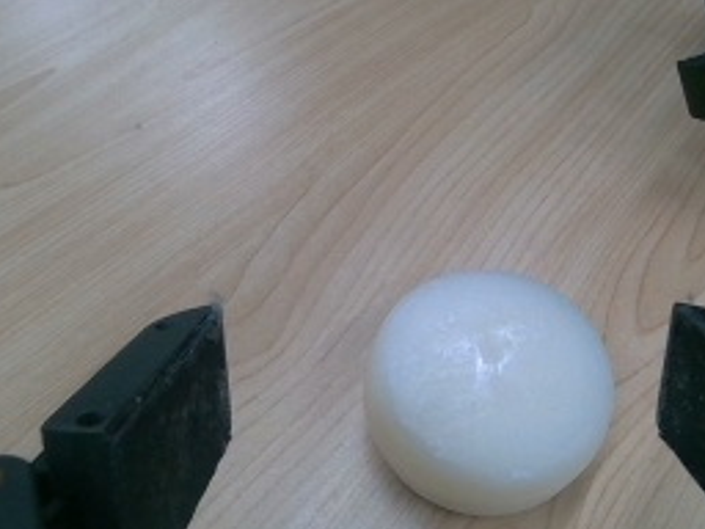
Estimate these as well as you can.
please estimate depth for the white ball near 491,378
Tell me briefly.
Seen from the camera, the white ball near 491,378 lies at a depth of 0.149 meters.

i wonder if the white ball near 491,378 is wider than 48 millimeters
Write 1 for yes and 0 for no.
1

